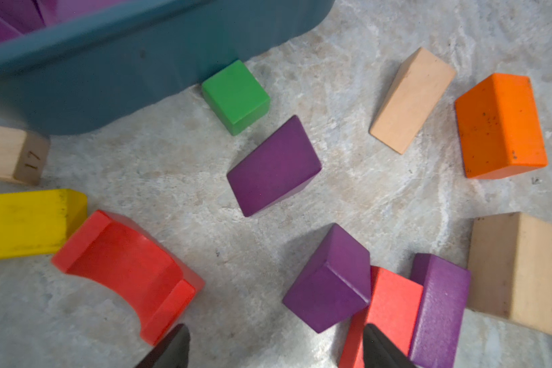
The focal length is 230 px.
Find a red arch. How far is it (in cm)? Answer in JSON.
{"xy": [127, 274], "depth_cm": 11.1}
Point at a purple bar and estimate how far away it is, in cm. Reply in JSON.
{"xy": [438, 313], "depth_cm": 13.0}
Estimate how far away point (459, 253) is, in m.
0.154
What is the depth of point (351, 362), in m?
0.121
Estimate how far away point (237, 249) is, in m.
0.134
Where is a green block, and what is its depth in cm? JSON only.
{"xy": [235, 97], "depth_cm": 13.2}
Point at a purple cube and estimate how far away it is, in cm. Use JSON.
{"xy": [329, 278], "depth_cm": 11.3}
